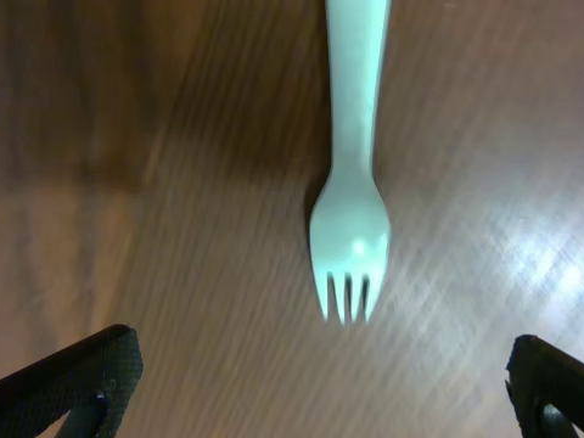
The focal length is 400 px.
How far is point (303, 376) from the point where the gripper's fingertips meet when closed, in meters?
0.07

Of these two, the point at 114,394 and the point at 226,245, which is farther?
the point at 226,245

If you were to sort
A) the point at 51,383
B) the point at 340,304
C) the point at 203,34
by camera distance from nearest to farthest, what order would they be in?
the point at 51,383 < the point at 203,34 < the point at 340,304

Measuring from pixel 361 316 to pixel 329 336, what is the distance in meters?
0.01

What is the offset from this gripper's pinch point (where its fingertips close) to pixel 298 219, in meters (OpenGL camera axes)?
(-0.004, 0.034, -0.044)

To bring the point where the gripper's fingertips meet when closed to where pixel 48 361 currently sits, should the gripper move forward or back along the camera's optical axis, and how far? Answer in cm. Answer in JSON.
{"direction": "back", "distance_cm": 2.1}

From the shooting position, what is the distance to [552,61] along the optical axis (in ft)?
0.37

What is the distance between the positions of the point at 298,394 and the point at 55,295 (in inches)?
4.11

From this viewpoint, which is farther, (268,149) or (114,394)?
(268,149)

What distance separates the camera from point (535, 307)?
138 mm

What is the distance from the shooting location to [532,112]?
11.7 centimetres

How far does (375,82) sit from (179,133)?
0.07 metres

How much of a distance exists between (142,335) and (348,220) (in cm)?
9.7

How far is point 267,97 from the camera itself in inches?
4.98

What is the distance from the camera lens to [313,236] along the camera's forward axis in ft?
0.43

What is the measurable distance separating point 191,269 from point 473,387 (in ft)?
0.39

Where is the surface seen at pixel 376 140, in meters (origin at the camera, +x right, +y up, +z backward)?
(0.028, 0.025, -0.126)

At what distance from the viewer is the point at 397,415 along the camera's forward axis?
161 millimetres

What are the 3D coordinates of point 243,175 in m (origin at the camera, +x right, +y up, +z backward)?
(-0.016, 0.015, -0.136)

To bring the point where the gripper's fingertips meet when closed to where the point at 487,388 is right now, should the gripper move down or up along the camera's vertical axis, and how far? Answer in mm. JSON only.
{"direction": "down", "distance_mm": 33}

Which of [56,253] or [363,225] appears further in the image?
[56,253]

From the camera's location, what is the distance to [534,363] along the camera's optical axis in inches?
3.18

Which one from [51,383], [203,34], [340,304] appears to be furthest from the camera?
[340,304]

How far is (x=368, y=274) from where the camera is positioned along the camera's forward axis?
0.13 m

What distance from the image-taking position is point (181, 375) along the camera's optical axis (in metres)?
0.17

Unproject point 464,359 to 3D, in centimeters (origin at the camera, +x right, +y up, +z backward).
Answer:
(6.7, -5.5, -14.9)

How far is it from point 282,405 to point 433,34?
5.91 inches
